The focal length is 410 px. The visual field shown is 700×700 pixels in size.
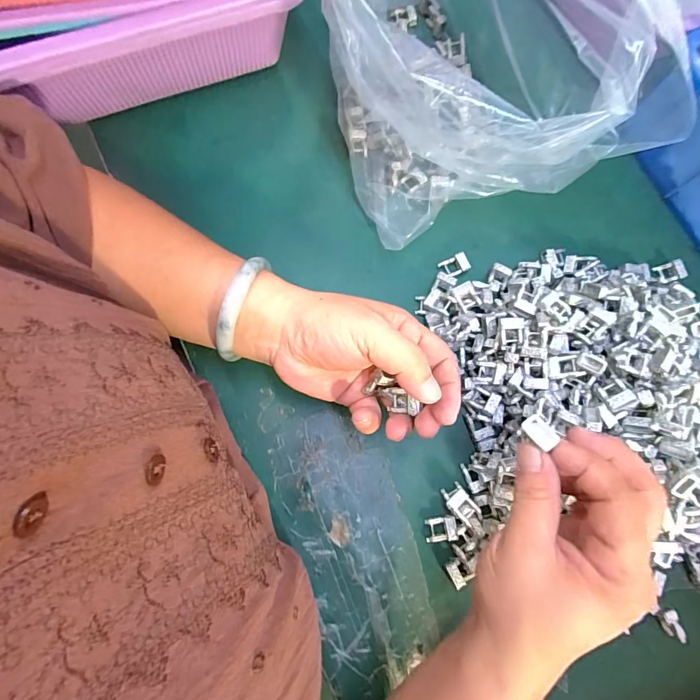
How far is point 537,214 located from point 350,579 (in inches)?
13.12

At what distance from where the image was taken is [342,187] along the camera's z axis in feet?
1.164

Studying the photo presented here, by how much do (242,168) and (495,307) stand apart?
24.0 cm

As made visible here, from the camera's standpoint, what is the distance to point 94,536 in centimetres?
14.6

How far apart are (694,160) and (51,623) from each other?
499 millimetres

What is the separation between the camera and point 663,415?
271 millimetres

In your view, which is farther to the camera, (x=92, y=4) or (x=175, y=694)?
(x=92, y=4)

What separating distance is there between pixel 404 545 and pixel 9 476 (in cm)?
24.7

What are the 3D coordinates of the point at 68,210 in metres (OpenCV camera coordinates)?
(-0.162, -0.080, 0.238)

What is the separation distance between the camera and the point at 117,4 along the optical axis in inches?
10.52

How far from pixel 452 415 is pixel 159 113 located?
1.152ft

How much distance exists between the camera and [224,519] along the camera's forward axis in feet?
0.646

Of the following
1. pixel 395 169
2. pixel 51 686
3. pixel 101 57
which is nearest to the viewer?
pixel 51 686

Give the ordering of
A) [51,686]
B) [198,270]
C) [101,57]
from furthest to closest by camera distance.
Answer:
1. [101,57]
2. [198,270]
3. [51,686]

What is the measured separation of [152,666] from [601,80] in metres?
0.418

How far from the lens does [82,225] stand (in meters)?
0.242

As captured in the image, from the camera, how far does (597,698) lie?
11.31 inches

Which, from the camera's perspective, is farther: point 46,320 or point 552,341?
point 552,341

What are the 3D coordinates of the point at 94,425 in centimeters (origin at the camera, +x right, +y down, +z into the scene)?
(-9.7, 2.9, 15.6)

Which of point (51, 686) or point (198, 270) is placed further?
point (198, 270)

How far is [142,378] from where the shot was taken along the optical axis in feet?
0.608

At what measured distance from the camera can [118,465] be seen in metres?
0.160

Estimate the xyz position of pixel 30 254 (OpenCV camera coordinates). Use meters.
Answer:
(-0.150, -0.045, 0.194)
